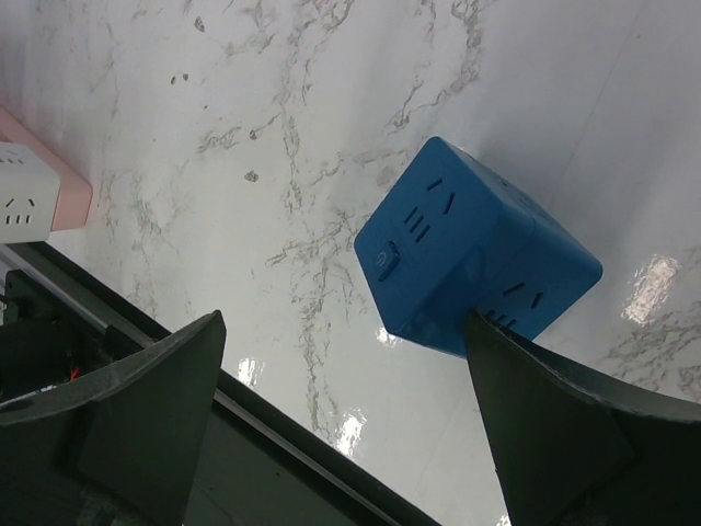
> How far does the surface at (x=567, y=111) lie from the point of view of this shot?
a) 18.2 cm
b) 38.7 cm
a
> Out of the surface at (x=32, y=189) and the blue cube seen at (x=471, y=258), which is closer in?
a) the surface at (x=32, y=189)
b) the blue cube seen at (x=471, y=258)
b
> Quick one: the surface at (x=218, y=212) or the surface at (x=32, y=124), which is farther out from the camera?
a) the surface at (x=32, y=124)
b) the surface at (x=218, y=212)
a
> So how far away from us is the surface at (x=439, y=475) in this picture?
a) 5.6 cm
b) 48.8 cm
c) 11.5 cm
d) 23.7 cm
d
> Work out how far the surface at (x=443, y=115) is from the camera's viewpoint.
a) 20.8 cm
b) 14.2 cm
c) 9.7 cm
a
> What's the depth to the surface at (x=510, y=147)?
a) 9.4 cm
b) 19.5 cm
c) 4.5 cm
b
